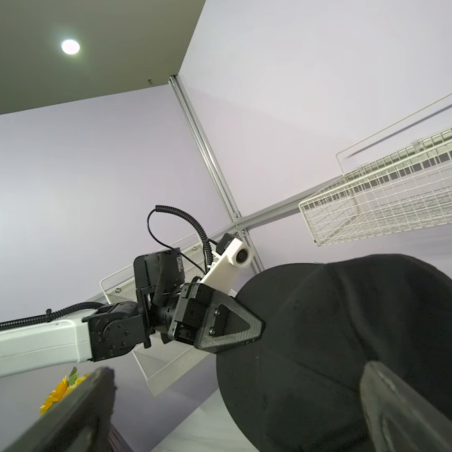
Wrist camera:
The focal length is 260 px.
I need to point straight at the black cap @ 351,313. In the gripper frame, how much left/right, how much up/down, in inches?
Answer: 2.9 inches right, 1.3 inches down
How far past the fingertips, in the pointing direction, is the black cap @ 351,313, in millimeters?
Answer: 66 millimeters
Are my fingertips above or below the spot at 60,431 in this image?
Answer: above
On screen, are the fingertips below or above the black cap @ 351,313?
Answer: below
